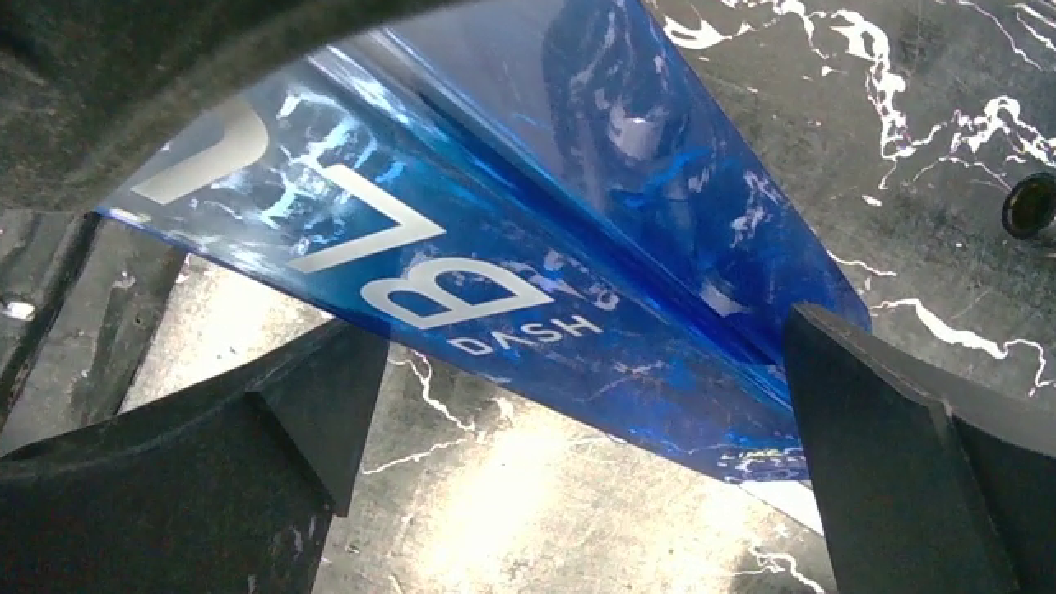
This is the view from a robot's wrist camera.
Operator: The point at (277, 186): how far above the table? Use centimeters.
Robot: 16.7
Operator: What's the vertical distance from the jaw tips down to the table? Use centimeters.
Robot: 11.7
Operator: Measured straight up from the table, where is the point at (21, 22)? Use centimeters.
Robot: 20.4
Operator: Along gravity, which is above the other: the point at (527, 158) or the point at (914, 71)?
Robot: point at (527, 158)
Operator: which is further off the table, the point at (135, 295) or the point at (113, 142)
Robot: point at (113, 142)
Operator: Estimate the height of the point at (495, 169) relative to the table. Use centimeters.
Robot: 17.6
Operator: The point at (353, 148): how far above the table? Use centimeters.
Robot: 17.6
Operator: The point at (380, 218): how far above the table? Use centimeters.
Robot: 16.5
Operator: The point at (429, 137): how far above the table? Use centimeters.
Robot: 18.1
